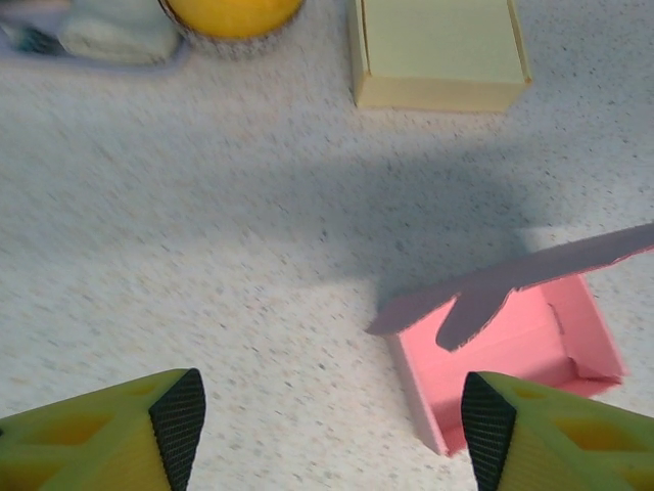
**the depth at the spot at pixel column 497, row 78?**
~34.1 cm

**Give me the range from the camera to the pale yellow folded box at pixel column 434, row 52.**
~33.9 cm

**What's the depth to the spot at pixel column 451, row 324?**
~16.8 cm

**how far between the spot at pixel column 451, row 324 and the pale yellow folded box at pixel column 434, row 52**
~26.5 cm

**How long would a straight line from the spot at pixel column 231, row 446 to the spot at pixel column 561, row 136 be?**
~40.2 cm

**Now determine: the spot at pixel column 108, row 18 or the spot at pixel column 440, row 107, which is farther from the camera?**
The spot at pixel column 440, row 107

